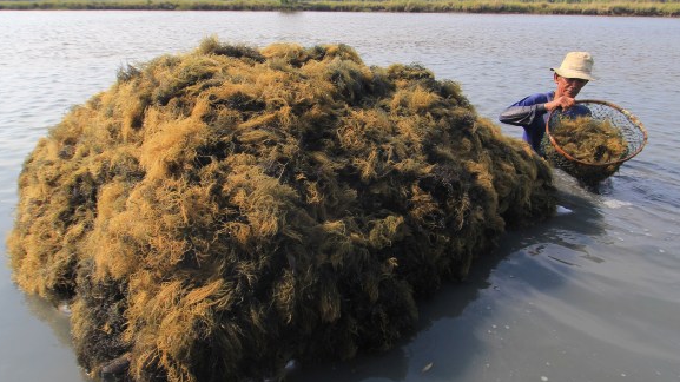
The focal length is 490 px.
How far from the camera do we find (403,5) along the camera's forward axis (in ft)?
187

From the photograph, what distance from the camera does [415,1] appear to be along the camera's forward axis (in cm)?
5832

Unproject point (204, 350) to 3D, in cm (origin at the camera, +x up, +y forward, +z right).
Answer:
(-87, 267, -74)

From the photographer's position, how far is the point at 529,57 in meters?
18.6

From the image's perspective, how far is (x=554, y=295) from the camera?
13.6 feet

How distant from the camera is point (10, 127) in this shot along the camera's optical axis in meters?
9.25

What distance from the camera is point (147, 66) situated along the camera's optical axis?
15.5 feet

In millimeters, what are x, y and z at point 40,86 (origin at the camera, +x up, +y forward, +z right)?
(2778, 12865, -7970)

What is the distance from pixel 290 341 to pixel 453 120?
2881 mm

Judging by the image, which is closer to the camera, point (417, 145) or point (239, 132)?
point (239, 132)

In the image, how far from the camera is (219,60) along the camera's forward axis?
181 inches

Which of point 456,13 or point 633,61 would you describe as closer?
point 633,61

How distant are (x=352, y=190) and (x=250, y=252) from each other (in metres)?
1.08

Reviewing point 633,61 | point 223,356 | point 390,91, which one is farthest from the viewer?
point 633,61

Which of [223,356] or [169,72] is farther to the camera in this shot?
[169,72]

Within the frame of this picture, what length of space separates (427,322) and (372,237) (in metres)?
0.82

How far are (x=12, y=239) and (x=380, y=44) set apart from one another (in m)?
20.0

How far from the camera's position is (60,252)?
3.82m

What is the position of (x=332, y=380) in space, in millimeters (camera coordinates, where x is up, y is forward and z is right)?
(-1215, 3166, -46)

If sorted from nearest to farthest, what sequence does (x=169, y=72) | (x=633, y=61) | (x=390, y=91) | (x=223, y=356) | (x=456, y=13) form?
1. (x=223, y=356)
2. (x=169, y=72)
3. (x=390, y=91)
4. (x=633, y=61)
5. (x=456, y=13)

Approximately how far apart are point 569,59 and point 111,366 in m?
5.68

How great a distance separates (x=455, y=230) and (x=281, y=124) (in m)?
1.68

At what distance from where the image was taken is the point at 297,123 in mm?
3919
